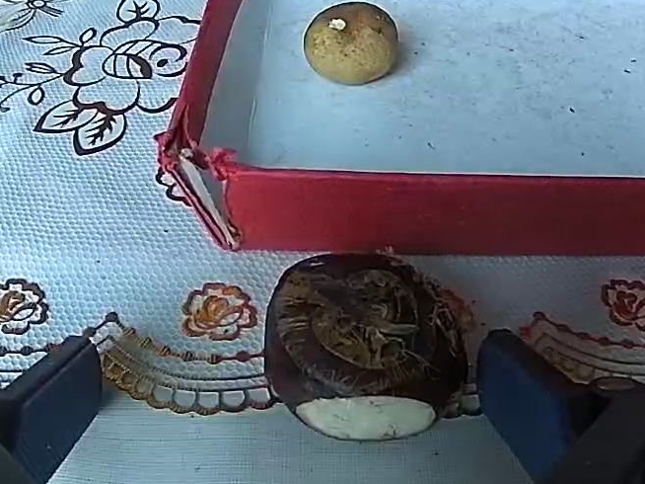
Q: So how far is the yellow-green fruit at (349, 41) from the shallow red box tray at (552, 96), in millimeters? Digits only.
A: 75
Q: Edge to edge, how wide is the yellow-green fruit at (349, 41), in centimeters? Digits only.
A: 3.0
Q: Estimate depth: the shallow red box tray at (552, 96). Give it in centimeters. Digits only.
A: 24.6
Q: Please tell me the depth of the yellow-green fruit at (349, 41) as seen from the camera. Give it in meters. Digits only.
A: 0.234
